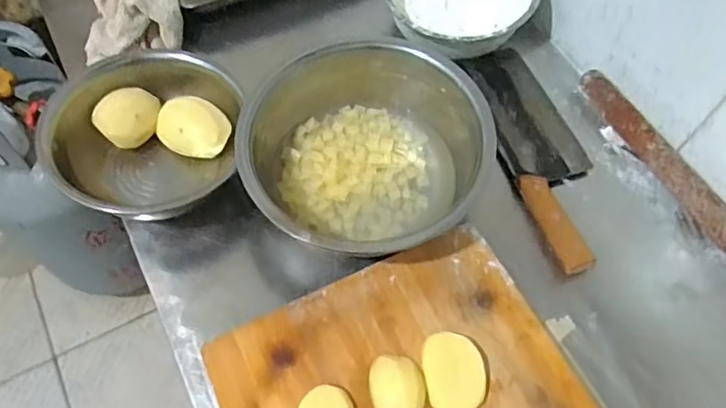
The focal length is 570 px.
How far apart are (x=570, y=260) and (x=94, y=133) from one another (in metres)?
0.559

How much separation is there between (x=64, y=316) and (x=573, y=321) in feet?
4.056

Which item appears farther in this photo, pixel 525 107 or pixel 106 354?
pixel 106 354

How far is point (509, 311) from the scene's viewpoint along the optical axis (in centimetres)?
57.9

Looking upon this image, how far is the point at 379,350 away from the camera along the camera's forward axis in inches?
22.00

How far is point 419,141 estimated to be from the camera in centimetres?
69.3

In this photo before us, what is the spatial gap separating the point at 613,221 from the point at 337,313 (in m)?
0.327

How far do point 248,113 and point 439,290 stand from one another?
0.897 feet

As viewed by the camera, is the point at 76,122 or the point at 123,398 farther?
the point at 123,398

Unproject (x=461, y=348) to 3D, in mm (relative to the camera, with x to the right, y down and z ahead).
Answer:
(94, 138, 549)

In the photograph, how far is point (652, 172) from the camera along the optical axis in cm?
67.7

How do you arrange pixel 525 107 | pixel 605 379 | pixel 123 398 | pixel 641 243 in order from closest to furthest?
1. pixel 605 379
2. pixel 641 243
3. pixel 525 107
4. pixel 123 398

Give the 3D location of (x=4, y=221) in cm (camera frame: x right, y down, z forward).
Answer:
(-62.7, 3.0, 100.5)

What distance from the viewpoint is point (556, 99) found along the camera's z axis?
0.735 meters

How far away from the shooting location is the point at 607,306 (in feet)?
1.968

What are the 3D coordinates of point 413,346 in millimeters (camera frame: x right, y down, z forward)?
(49, 139, 561)

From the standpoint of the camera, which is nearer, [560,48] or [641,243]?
[641,243]

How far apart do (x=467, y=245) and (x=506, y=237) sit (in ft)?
0.207

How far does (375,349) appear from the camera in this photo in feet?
1.835

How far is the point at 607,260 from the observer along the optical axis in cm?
62.8

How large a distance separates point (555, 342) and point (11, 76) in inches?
35.65

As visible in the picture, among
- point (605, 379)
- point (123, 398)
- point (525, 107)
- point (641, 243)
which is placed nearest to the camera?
point (605, 379)

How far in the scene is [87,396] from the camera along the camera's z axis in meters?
1.298
